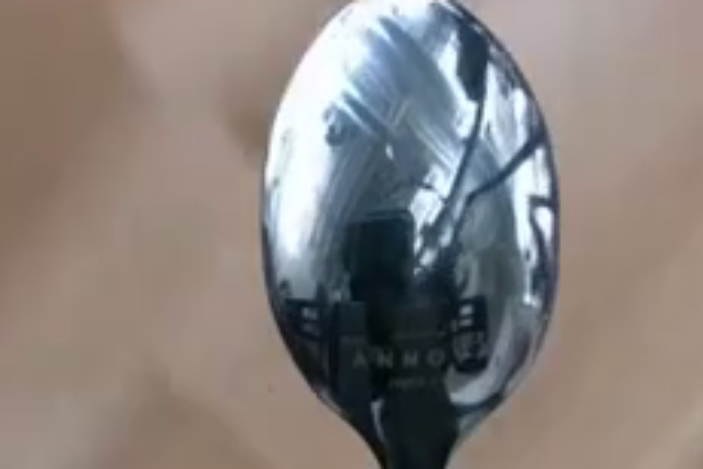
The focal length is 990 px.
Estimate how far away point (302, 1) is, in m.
0.17
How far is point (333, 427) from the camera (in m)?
0.18
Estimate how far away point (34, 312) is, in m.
0.17
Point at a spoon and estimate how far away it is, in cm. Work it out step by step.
Position in the image: (409, 169)
Opposite edges: (278, 319), (546, 319)
Apparent size = 546 - 278 = 268 px
Physical size ≈ 2.6 cm
Depth = focal length * physical size / apparent size = 990 * 2.6 / 268 = 9.6 cm
